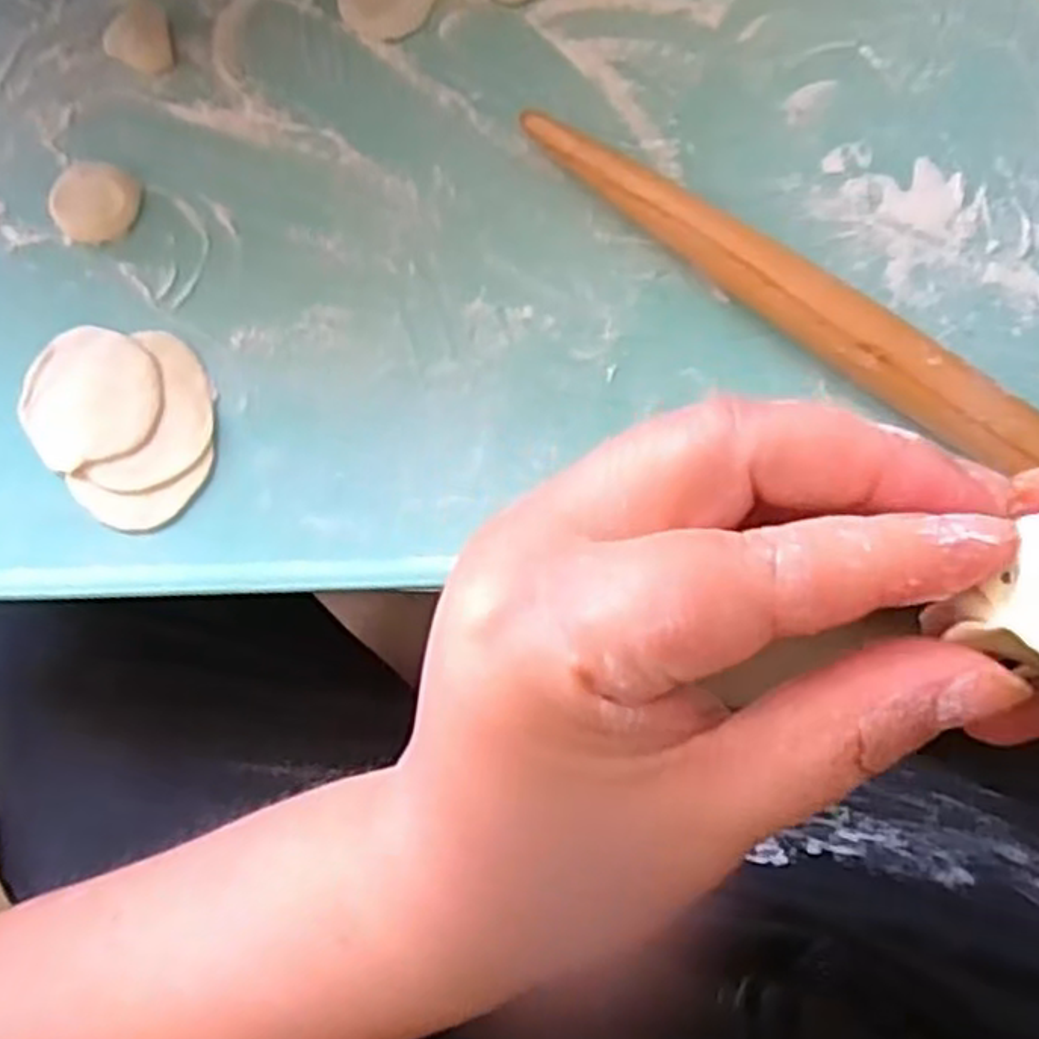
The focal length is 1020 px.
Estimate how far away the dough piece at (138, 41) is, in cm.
41.0
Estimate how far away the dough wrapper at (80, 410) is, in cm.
40.0
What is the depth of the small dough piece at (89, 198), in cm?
40.4
